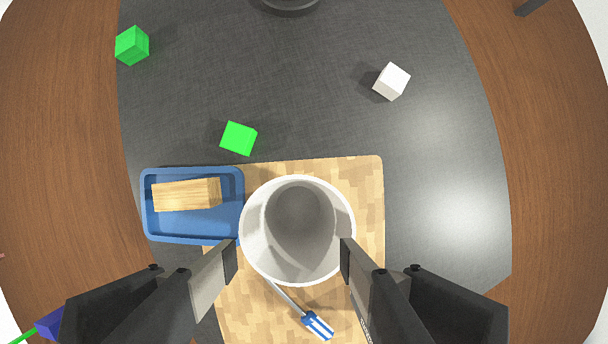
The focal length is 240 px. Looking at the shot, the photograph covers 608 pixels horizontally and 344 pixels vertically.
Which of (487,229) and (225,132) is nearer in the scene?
(225,132)

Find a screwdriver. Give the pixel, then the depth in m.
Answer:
[306, 315], 0.255 m

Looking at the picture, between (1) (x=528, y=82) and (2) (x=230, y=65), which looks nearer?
(2) (x=230, y=65)

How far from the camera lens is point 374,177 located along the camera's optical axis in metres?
0.270

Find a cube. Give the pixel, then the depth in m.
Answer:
[132, 46], 0.224 m

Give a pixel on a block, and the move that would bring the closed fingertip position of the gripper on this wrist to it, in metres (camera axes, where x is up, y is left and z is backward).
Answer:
(238,138), offset (0.088, 0.058, -0.094)

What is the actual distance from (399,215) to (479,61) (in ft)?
4.325

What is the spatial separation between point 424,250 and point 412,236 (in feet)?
0.099

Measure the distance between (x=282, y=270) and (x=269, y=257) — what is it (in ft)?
0.051

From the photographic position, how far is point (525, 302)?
3.287 ft

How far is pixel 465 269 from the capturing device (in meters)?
0.275

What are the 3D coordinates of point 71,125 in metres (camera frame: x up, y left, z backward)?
(0.285, 1.436, -0.924)

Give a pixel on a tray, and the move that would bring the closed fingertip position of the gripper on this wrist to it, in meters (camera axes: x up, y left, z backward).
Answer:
[194, 221], offset (-0.007, 0.123, -0.119)

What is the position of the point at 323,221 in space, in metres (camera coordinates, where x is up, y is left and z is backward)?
(-0.051, -0.020, -0.238)

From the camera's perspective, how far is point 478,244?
275 mm

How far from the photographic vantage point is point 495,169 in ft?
0.900

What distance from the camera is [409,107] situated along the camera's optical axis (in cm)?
27.0

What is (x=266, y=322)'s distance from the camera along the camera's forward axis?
268mm

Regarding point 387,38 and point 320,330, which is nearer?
point 320,330

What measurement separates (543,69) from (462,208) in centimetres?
195.0

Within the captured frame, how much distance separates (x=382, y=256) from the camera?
0.271 metres

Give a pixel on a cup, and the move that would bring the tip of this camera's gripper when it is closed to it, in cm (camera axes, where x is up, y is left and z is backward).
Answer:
[295, 229], offset (-1.3, -0.1, -12.1)
